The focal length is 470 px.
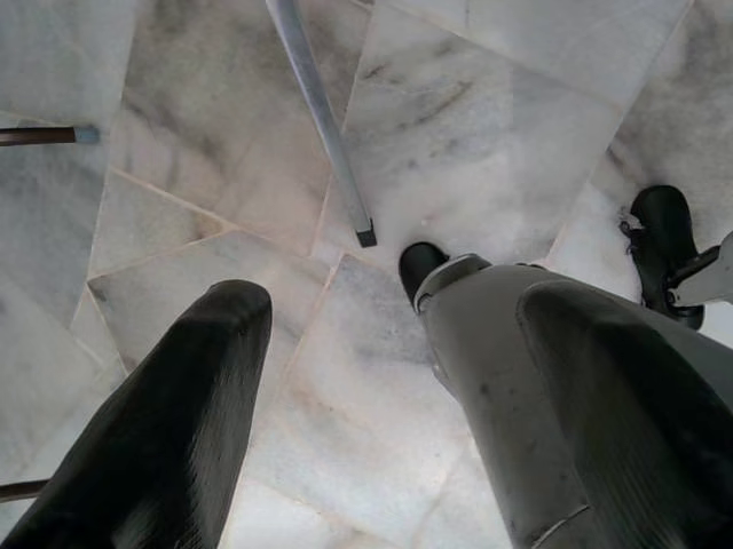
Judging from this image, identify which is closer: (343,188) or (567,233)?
(343,188)

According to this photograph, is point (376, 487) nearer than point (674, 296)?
No

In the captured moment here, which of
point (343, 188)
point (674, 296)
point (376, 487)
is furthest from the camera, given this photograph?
point (376, 487)

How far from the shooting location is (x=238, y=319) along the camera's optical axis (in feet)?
0.266

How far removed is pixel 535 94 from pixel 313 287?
38.0 centimetres

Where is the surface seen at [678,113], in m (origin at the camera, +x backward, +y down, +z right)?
(-0.580, -0.203, 0.386)

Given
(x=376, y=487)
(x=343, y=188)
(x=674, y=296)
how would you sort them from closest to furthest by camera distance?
(x=343, y=188) → (x=674, y=296) → (x=376, y=487)

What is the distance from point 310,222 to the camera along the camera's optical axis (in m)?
0.628

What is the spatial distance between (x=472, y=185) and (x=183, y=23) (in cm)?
43.5

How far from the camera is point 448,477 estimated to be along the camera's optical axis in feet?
2.148

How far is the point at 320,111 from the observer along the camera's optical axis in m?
0.406

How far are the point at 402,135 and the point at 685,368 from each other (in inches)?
22.56

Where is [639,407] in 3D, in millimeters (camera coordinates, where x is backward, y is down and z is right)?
(-65, 18, 38)

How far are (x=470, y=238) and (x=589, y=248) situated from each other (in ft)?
0.505

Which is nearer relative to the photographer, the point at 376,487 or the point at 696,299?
the point at 696,299

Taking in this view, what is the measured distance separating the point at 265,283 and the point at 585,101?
1.569ft

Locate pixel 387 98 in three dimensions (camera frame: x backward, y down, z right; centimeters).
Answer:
(-60.1, -22.9, 2.4)

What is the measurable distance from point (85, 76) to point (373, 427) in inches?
24.56

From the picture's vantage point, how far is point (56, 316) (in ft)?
2.230

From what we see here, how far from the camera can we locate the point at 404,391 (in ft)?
2.116

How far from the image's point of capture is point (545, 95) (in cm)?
58.8

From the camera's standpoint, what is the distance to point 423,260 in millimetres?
602

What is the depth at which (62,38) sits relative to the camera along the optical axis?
0.631 metres
